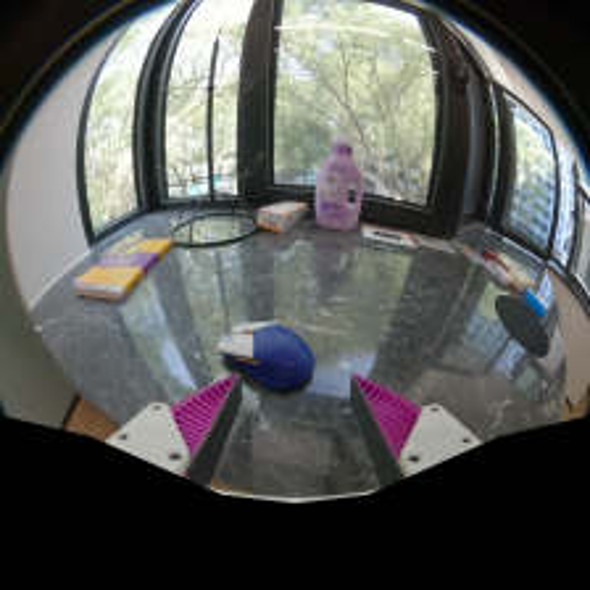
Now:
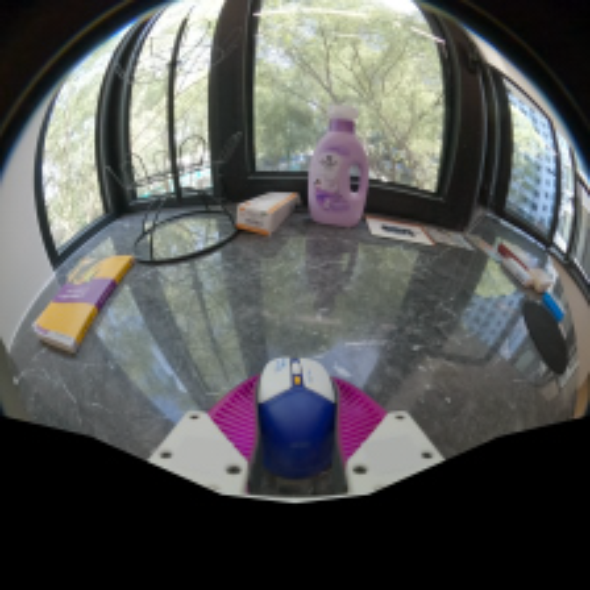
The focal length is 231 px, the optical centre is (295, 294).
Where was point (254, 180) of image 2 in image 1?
[272, 190]
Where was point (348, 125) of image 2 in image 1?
[348, 149]
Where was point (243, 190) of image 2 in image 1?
[263, 199]
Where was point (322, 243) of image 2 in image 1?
[324, 243]
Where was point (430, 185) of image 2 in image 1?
[421, 199]
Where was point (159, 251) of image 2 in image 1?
[194, 238]
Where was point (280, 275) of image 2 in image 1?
[287, 258]
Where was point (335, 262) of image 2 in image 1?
[330, 253]
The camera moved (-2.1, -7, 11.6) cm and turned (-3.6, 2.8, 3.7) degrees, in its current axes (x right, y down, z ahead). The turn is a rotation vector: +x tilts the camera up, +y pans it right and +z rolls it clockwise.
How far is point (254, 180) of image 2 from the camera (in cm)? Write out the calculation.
Same point in image 1: (272, 190)
Lens distortion: too large to triangulate
Depth by eye ≈ 54.6 cm
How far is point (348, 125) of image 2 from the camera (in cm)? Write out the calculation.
Same point in image 1: (348, 149)
Lens distortion: too large to triangulate
Depth by eye ≈ 36.3 cm
